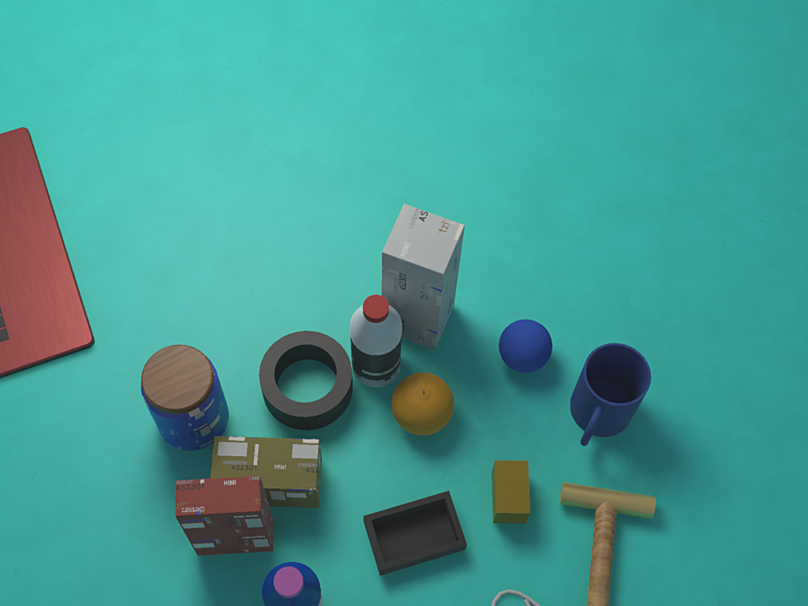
Tell me the distance between the camera and the point at x=375, y=230. I need it in feet.
Answer:
5.2 ft
camera to the ball near x=525, y=346 distance pls
I need it in feet.
Answer:
4.8 ft
nearer the camera? the block near x=510, y=491 or the point at x=163, y=158
Answer:
The block near x=510, y=491
How much distance separates the camera from the point at x=779, y=379? I need it in feet.
Answer:
5.0 ft
What's the camera's distance to the bottle near x=375, y=342? I need it in feet.
Answer:
4.5 ft
